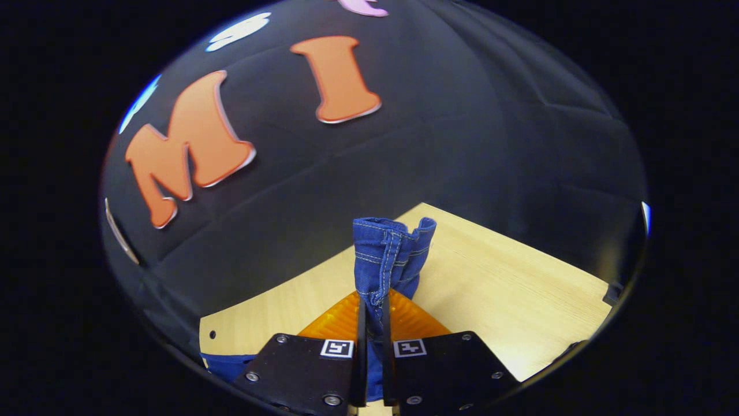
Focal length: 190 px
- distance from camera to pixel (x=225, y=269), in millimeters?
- 398 millimeters
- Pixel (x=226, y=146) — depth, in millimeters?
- 274 millimeters
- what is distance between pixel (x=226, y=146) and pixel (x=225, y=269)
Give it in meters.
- 0.394 meters
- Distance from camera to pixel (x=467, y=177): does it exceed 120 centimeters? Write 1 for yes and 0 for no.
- 0
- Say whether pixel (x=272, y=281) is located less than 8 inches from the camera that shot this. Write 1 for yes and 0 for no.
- 0
